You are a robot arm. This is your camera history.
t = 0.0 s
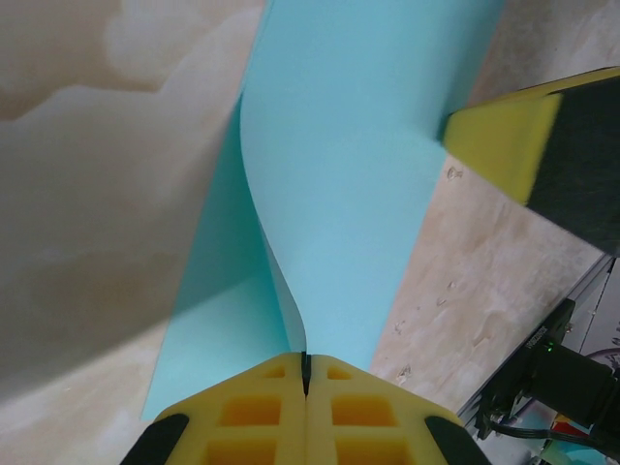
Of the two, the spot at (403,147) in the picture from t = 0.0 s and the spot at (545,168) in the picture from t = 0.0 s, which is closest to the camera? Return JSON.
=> {"answer": "spot at (545,168) in the picture from t = 0.0 s"}
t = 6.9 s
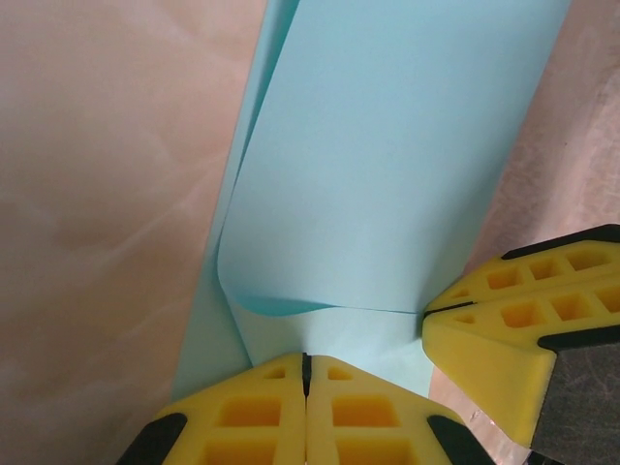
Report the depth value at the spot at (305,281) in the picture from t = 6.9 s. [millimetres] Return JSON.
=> {"answer_mm": 89}
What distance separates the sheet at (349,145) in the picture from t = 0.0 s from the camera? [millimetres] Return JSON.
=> {"answer_mm": 125}
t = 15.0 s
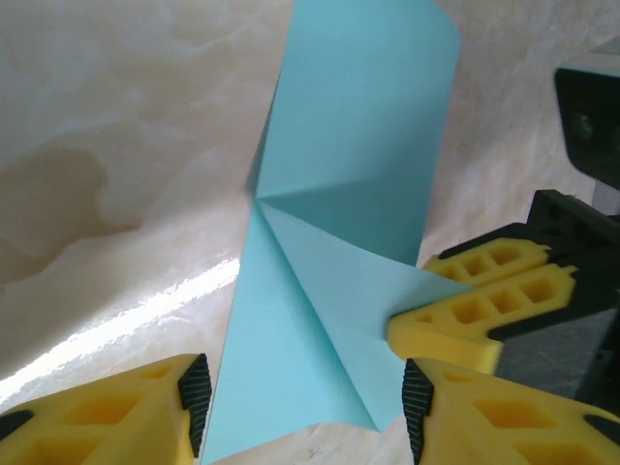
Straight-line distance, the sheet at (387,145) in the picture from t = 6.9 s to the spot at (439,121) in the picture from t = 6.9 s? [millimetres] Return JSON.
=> {"answer_mm": 22}
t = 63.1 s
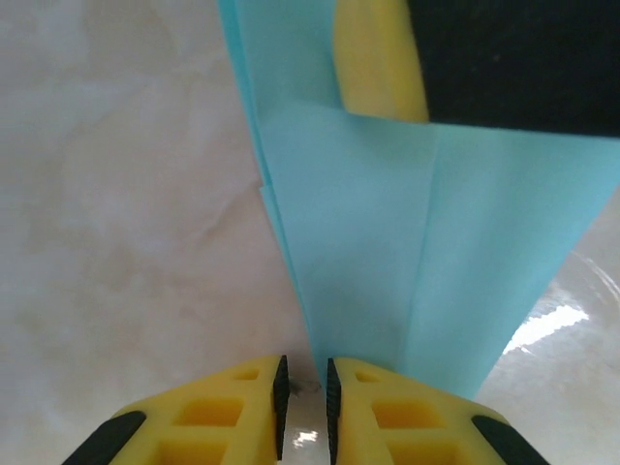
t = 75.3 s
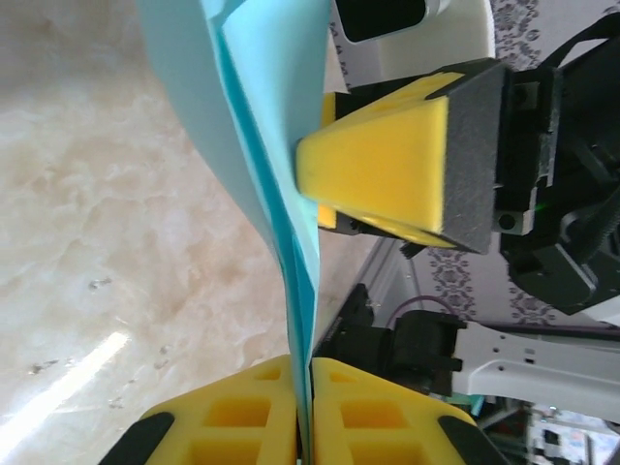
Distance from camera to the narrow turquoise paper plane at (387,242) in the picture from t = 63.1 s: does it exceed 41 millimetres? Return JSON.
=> {"answer": true}
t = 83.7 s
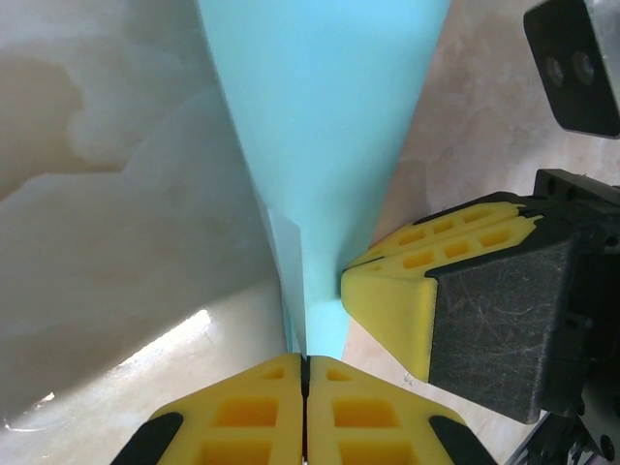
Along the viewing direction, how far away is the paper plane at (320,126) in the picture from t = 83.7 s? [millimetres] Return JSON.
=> {"answer_mm": 121}
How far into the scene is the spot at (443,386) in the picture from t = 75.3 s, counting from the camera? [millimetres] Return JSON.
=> {"answer_mm": 386}
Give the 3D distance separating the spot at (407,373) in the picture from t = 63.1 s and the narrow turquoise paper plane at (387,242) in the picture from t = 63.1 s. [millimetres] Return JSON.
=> {"answer_mm": 32}
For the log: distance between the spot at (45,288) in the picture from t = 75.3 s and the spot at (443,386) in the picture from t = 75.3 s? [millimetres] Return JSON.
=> {"answer_mm": 359}
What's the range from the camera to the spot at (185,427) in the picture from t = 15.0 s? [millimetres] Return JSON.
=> {"answer_mm": 80}
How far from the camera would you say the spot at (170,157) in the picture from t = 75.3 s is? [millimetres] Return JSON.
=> {"answer_mm": 289}
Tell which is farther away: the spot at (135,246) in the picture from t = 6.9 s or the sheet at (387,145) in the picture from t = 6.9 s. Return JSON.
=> {"answer": "sheet at (387,145) in the picture from t = 6.9 s"}
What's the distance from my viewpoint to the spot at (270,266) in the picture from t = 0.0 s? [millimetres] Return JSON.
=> {"answer_mm": 121}
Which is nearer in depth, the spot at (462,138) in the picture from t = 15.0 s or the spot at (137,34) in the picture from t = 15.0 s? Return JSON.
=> {"answer": "spot at (137,34) in the picture from t = 15.0 s"}
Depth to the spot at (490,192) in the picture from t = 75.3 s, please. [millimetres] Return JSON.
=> {"answer_mm": 112}
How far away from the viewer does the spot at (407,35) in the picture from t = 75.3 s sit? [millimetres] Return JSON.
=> {"answer_mm": 153}
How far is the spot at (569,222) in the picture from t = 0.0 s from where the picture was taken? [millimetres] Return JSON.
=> {"answer_mm": 122}
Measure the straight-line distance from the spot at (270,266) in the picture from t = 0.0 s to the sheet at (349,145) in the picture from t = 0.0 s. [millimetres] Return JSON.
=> {"answer_mm": 47}
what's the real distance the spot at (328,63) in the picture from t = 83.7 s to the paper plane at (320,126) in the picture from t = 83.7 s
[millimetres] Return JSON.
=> {"answer_mm": 19}
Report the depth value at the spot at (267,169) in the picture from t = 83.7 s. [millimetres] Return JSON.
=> {"answer_mm": 114}
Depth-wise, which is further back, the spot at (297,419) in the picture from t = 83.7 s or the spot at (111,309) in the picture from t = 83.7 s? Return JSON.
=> {"answer": "spot at (111,309) in the picture from t = 83.7 s"}
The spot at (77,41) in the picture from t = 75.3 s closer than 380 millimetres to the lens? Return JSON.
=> {"answer": true}
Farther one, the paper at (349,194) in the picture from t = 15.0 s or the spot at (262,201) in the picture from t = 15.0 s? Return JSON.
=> {"answer": "paper at (349,194) in the picture from t = 15.0 s"}
